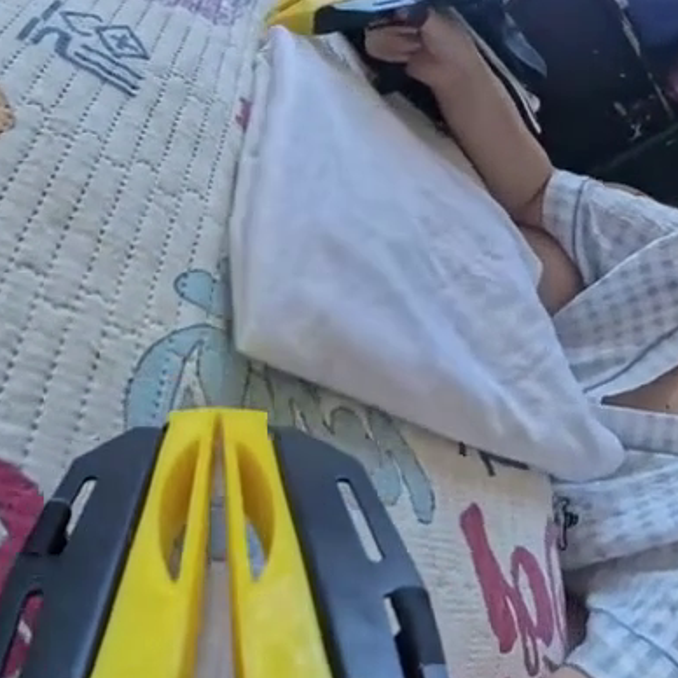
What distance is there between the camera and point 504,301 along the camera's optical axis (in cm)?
38.8

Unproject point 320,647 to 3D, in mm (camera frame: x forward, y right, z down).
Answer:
(64, -1, 45)

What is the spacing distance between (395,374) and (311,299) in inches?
2.58

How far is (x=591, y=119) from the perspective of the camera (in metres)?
1.319

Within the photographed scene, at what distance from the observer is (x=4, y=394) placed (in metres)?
0.141

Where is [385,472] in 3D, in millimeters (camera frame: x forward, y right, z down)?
(268, 27, 73)

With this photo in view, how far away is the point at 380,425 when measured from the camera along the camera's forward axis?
28.1cm

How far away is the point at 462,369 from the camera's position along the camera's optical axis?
1.005 feet

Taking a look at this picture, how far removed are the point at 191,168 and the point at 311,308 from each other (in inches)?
3.95

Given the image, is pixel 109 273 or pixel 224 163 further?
pixel 224 163

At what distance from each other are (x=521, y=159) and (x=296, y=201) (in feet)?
1.524

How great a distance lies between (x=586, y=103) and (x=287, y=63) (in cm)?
131.3

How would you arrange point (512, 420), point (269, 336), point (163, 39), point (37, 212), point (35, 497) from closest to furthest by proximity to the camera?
point (35, 497), point (37, 212), point (269, 336), point (163, 39), point (512, 420)

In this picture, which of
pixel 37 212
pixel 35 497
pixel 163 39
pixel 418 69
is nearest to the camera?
pixel 35 497

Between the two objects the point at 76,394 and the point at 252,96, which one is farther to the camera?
the point at 252,96

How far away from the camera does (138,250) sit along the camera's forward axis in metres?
0.204

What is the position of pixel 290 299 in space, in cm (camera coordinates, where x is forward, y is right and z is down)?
(22.7, -2.2, -1.8)

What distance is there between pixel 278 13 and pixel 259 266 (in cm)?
30.3

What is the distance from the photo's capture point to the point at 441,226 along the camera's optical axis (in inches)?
14.48

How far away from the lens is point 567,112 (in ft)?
4.341

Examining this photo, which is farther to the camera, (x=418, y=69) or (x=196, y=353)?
(x=418, y=69)

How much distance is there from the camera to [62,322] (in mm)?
166

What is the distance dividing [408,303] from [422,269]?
1.55 inches
